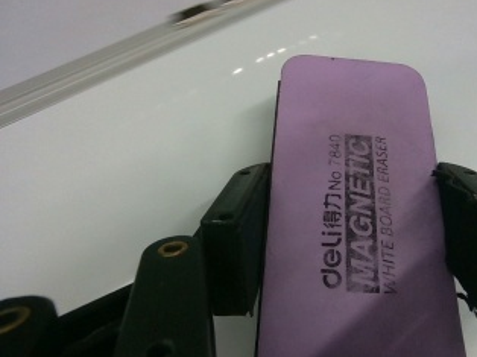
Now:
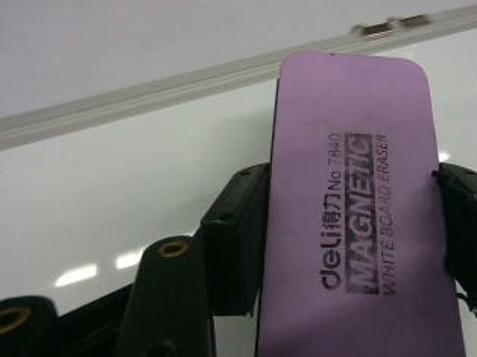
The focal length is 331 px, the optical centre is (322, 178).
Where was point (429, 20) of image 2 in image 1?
out of view
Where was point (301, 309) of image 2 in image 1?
moved
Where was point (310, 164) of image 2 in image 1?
moved
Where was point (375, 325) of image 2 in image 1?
moved
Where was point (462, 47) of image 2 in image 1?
[298, 16]
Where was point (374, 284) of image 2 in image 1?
moved
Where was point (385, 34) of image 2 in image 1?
[203, 19]
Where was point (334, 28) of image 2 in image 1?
[151, 24]
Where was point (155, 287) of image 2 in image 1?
on the gripper
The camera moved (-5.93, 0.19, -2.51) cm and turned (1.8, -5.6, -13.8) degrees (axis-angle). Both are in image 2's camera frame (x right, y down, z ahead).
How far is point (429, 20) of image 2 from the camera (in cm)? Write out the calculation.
Same point in image 1: out of view, so can't triangulate
Estimated depth ~ 19.9 cm
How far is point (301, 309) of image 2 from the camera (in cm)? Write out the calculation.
Same point in image 1: it moved, so can't triangulate
Estimated depth ~ 7.3 cm
